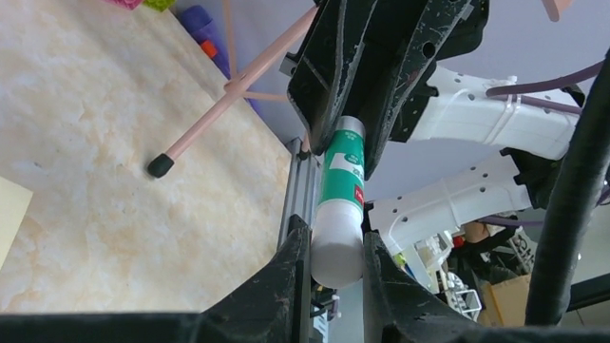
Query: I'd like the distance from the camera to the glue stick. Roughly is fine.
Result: About 140 mm.
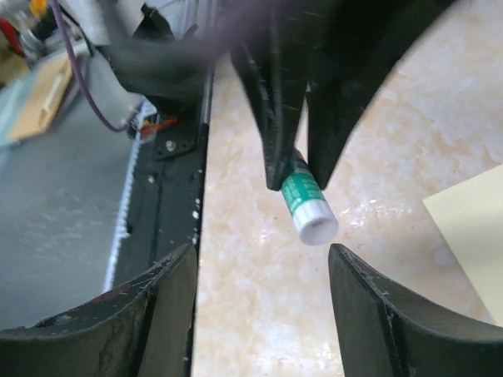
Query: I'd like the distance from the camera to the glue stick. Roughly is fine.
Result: About 164 mm.
